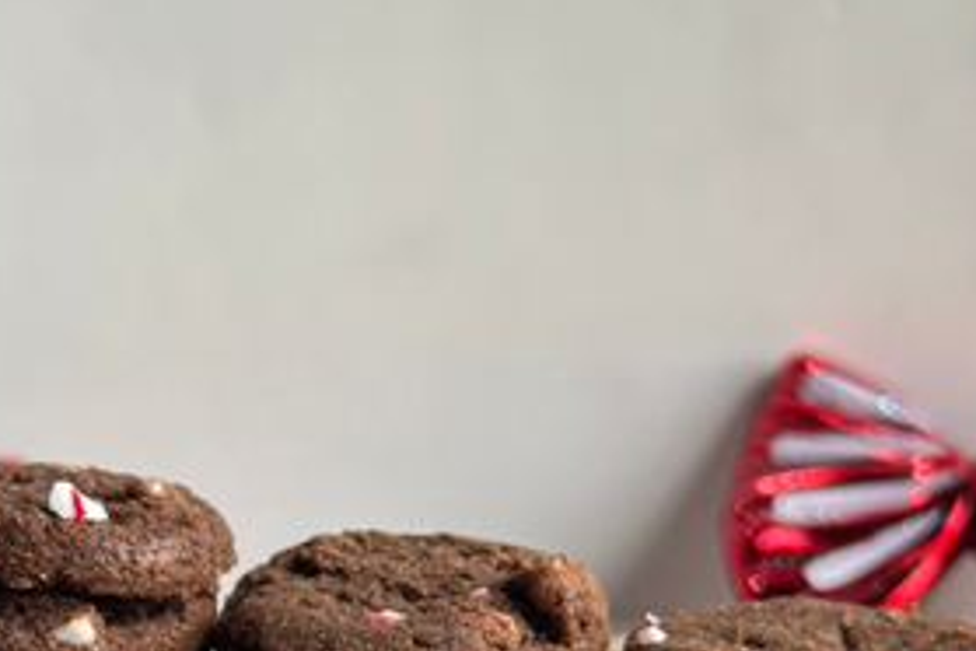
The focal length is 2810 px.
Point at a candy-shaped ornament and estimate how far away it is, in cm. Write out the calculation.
Location: (844, 495)
Edges: (753, 425), (942, 572)
Apparent span = √((942 - 753)² + (572 - 425)²) = 239 px
Actual span ≈ 4.1 cm
Depth = focal length · actual span / apparent span = 2810 · 4.1 / 239 = 48.2 cm
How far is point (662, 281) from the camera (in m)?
0.524
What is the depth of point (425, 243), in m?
0.522
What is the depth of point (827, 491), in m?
0.481
